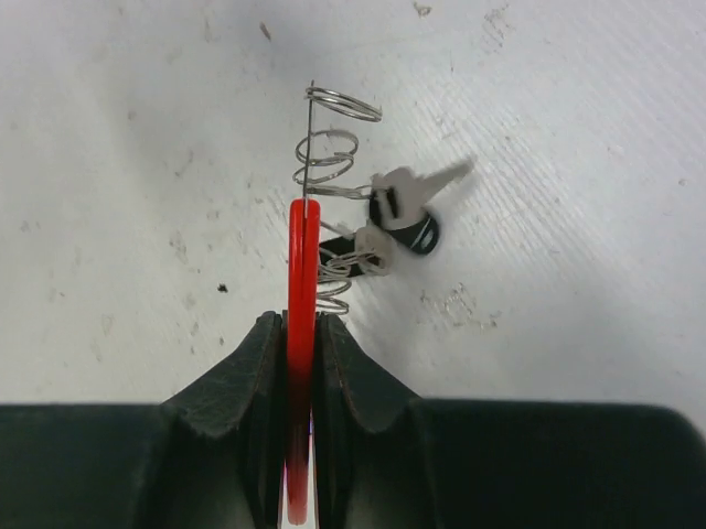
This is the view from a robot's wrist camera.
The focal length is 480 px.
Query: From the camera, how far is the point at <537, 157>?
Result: 22.5 cm.
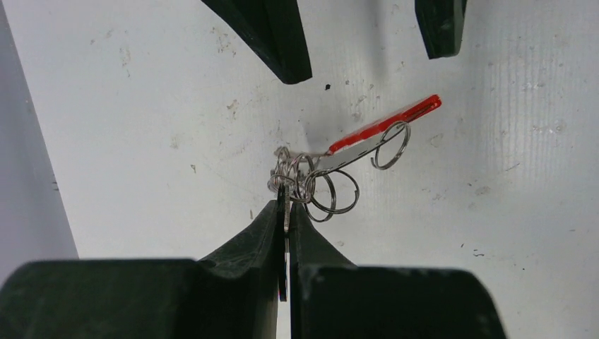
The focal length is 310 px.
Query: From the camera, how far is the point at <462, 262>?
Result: 28.7 cm.
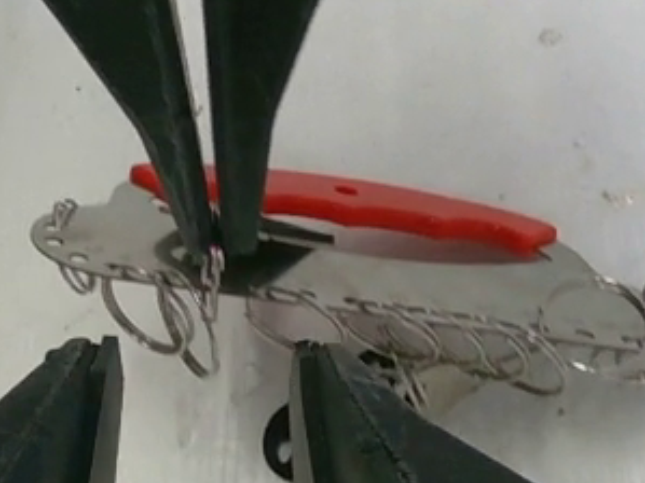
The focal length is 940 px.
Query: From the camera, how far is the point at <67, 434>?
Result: 10.3 cm.
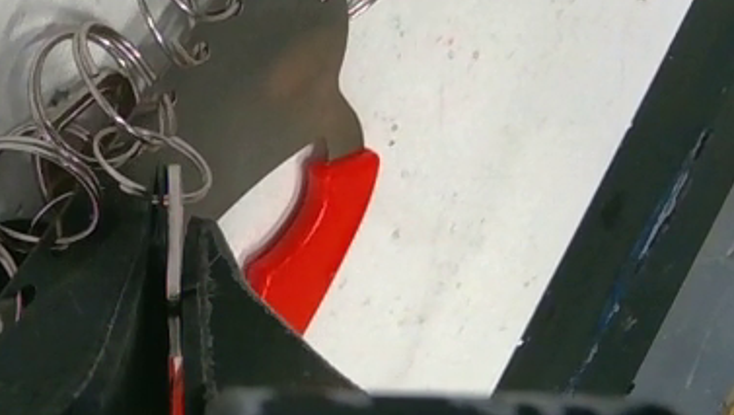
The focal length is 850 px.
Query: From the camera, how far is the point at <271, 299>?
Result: 19.3 cm.
